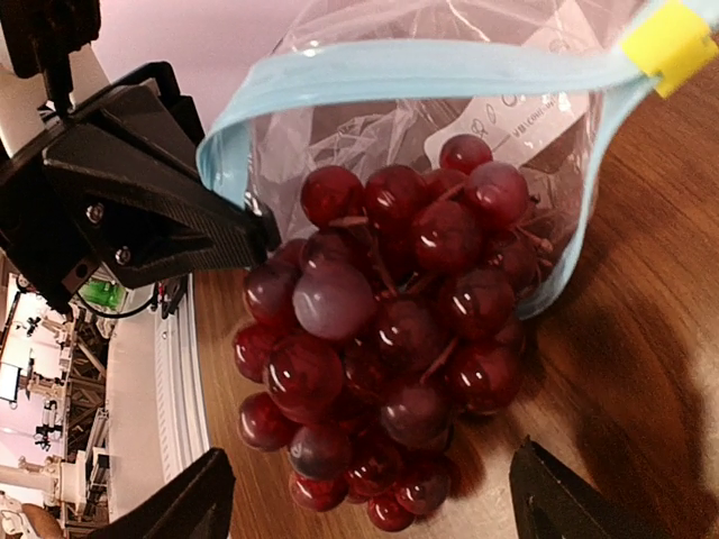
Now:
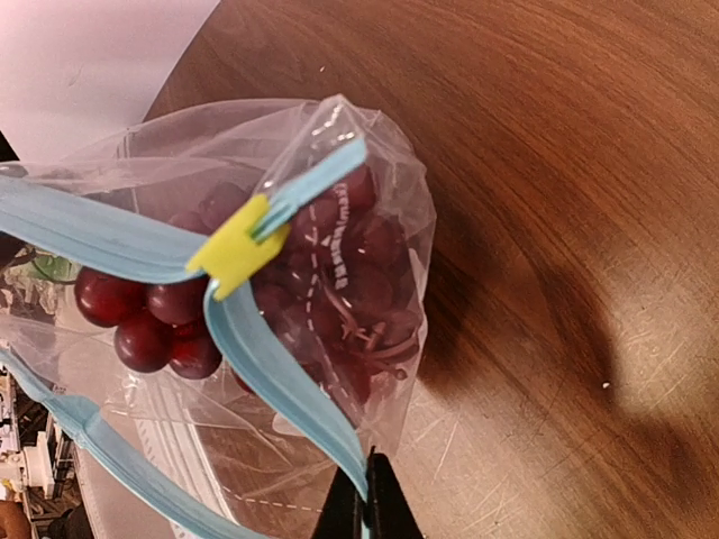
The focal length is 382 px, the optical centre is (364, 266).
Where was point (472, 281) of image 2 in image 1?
[585, 399]
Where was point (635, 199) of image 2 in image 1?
out of view
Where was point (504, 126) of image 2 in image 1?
[636, 173]
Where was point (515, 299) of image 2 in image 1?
[642, 430]
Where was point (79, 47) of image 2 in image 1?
hidden
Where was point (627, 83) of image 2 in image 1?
out of view
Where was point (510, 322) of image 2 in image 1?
[631, 462]
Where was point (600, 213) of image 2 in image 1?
out of view
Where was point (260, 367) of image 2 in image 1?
moved
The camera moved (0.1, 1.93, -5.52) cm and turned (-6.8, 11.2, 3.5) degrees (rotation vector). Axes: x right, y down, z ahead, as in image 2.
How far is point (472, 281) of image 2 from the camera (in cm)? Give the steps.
Same point in image 1: (585, 399)
Lens distortion: too large to triangulate
Depth ≈ 17.8 cm
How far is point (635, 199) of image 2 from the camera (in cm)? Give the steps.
Same point in image 1: out of view, so can't triangulate
Depth ≈ 13.7 cm
